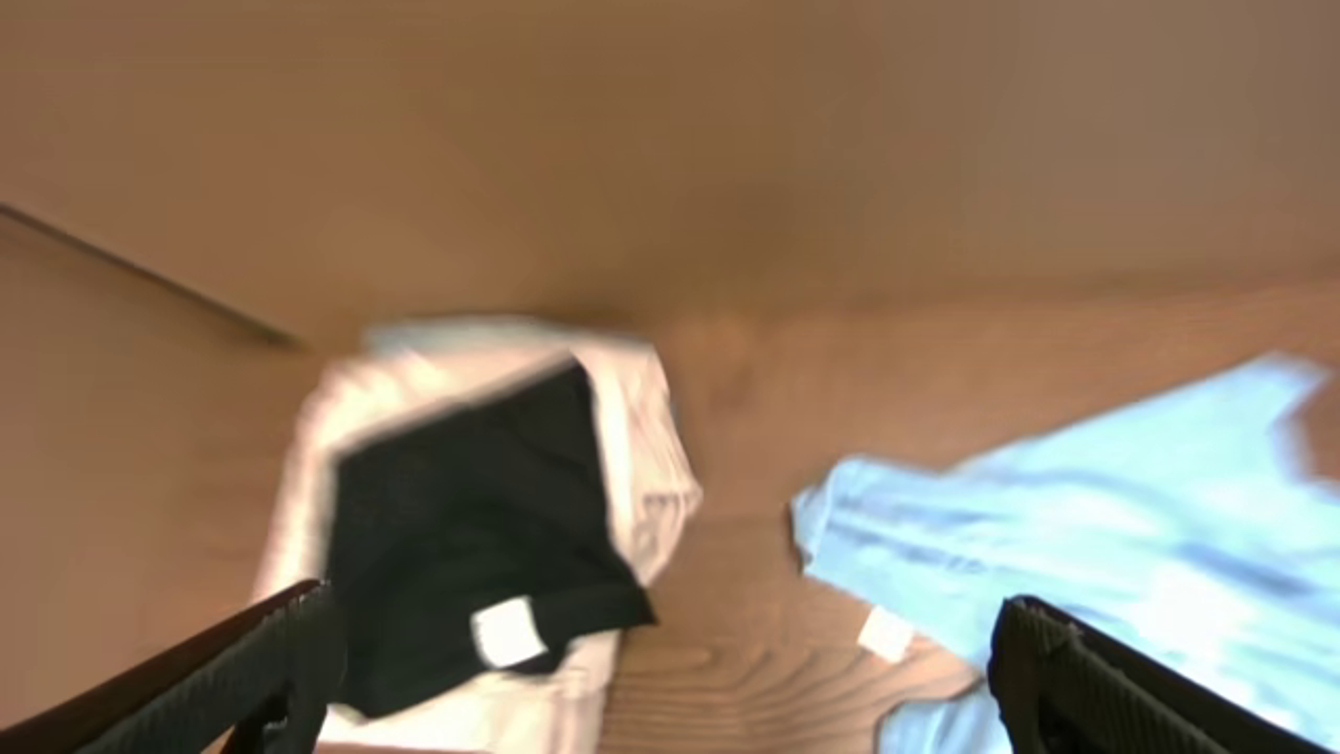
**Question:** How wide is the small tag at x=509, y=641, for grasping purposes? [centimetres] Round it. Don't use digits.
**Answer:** Three centimetres.

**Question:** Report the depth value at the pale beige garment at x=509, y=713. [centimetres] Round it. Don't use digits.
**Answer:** Thirty-nine centimetres.

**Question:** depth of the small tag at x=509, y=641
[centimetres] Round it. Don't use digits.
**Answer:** Thirty-seven centimetres.

